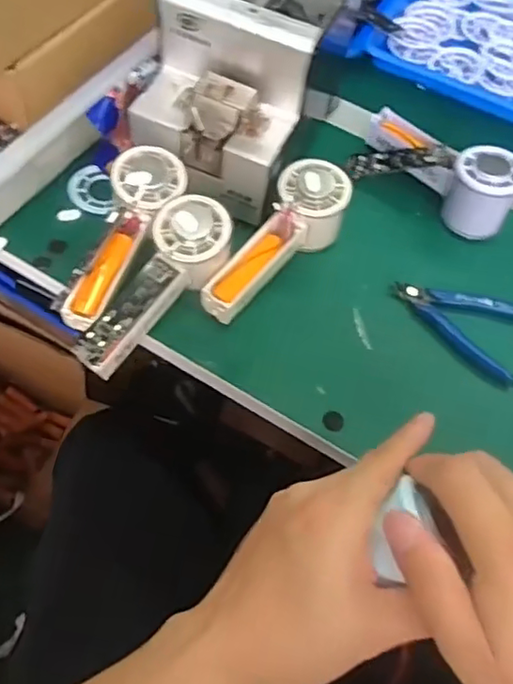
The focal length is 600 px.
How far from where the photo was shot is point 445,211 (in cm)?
53.7

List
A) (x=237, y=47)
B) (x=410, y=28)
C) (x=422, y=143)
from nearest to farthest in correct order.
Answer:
(x=237, y=47) → (x=422, y=143) → (x=410, y=28)

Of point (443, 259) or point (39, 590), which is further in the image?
point (39, 590)

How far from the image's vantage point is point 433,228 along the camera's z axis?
0.542 metres

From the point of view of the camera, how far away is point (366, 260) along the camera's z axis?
51.7 cm

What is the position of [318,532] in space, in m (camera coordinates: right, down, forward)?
(0.029, 0.091, 0.289)

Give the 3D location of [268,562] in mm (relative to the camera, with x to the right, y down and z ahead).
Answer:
(5, 106, 291)

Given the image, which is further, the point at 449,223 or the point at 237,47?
the point at 449,223

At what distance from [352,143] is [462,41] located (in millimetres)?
215

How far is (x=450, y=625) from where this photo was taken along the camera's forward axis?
0.265 meters

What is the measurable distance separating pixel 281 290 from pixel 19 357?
665 mm

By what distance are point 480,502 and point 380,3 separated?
2.058ft

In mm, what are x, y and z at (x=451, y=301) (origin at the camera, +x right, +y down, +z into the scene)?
(160, -34, 498)

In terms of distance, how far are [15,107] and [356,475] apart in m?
0.378

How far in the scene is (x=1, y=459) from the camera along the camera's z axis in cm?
109.4

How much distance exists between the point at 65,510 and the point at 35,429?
552 mm

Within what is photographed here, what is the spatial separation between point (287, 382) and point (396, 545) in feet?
0.642

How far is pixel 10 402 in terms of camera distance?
1.123 m

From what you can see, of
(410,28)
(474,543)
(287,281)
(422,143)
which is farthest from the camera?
(410,28)

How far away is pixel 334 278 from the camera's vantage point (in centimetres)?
50.5

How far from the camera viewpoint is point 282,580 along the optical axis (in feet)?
0.931

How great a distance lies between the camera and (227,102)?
0.450m

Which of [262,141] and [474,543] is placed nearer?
[474,543]
